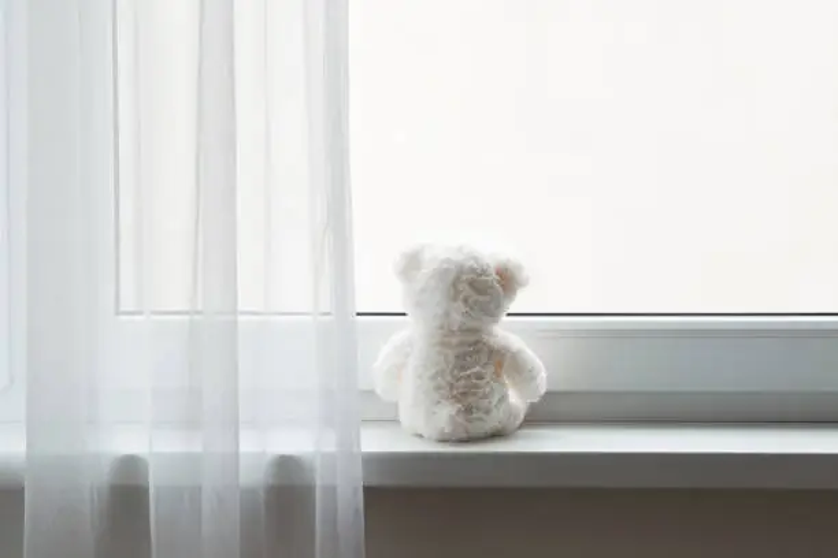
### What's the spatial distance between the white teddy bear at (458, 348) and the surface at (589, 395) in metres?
0.23 meters or so.

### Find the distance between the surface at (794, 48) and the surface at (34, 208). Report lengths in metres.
Somewhere around 1.01 meters.

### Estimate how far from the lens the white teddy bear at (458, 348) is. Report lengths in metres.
I'd estimate 2.09 meters.

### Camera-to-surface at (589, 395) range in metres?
That's 2.22 meters.

